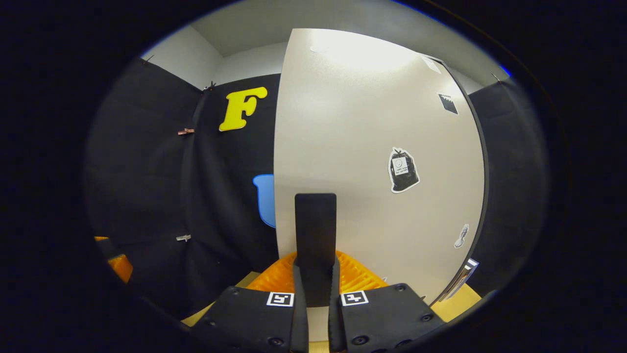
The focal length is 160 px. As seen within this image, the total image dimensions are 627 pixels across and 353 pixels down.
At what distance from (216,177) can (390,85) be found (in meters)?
0.841

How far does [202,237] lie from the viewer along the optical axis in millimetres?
658

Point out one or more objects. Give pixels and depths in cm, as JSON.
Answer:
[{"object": "cabinet door", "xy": [372, 122], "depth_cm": 13.6}]

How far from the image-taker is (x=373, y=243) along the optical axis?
5.52 inches

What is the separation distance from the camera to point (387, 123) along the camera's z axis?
5.36 inches

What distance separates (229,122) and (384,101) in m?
0.837

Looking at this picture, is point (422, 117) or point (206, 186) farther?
point (206, 186)

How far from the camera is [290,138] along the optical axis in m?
0.138

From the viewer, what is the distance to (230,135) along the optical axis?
0.737 metres

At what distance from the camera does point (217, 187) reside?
2.322ft

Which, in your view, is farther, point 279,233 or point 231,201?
point 231,201

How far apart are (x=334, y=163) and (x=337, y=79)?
0.346 ft

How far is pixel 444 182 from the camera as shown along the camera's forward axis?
0.139 metres

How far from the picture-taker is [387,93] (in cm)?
13.4

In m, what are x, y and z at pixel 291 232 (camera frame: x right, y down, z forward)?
(-0.022, 0.056, 0.141)

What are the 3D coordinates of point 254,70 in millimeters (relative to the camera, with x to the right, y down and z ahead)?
(-434, -909, 814)

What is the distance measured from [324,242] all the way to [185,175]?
36.73 inches
